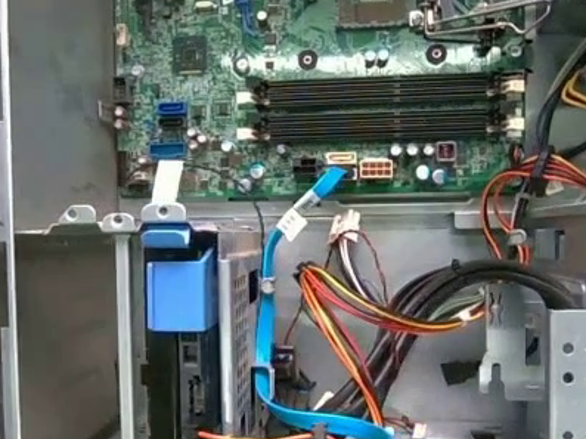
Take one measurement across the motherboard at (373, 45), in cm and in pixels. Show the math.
True size ≈ 24.4 cm
Edges: (117, 45), (526, 45)
Size in the image = 526 - 117 = 409 px
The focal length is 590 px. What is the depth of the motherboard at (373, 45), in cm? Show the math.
Distance from the camera = focal length · true size / size in the image = 590 · 24.4 / 409 = 35.2 cm
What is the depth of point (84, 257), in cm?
33.2
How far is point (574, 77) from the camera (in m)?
0.311
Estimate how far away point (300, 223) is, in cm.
30.3
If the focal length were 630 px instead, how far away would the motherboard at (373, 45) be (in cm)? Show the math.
Distance from the camera = focal length · true size / size in the image = 630 · 24.4 / 409 = 37.6 cm
